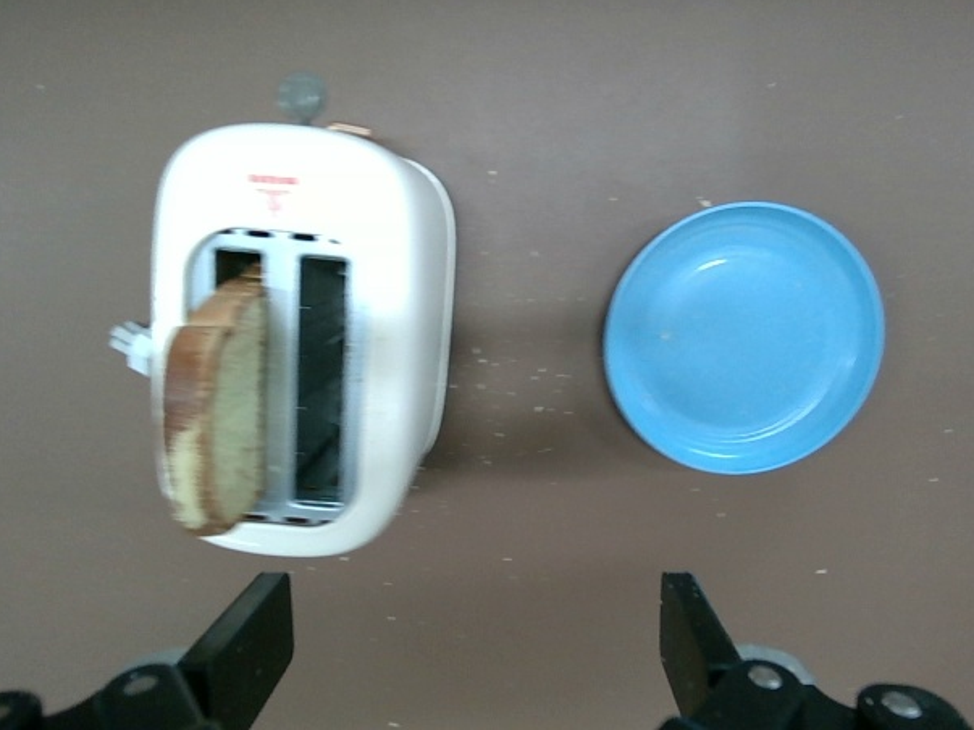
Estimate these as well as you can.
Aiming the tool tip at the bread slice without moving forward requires 11 centimetres left and 5 centimetres up.
